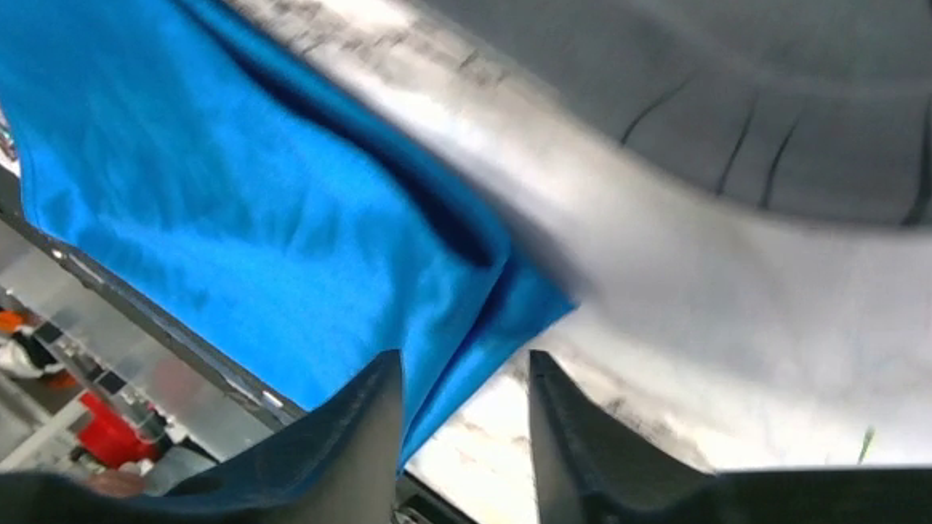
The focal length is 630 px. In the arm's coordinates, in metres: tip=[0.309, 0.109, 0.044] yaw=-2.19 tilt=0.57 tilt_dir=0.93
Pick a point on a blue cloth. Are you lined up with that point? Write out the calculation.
Blue cloth: at (313, 245)
Going straight down, the gripper lands at: (515, 299)
Gap right in the picture ~ -0.075 m
Gap up in the picture ~ -0.020 m (as if seen from straight overhead; perspective puts the point's pixel above the landing spot)
Picture right, in the arm's axes = (cos(yaw), sin(yaw)) = (cos(-2.19), sin(-2.19)) = (-0.580, -0.814)
Picture up, in the arm's axes = (-sin(yaw), cos(yaw)) = (0.814, -0.580)
Move = gap right * picture right + gap up * picture up = -0.075 * (-0.580, -0.814) + (-0.020) * (0.814, -0.580) = (0.027, 0.073) m
New position = tip + move = (0.309, 0.109) + (0.027, 0.073) = (0.336, 0.182) m
Distance to move = sqrt(0.027**2 + 0.073**2) = 0.078 m
Lined up (within 0.02 m)? 0.078 >= 0.02, so no
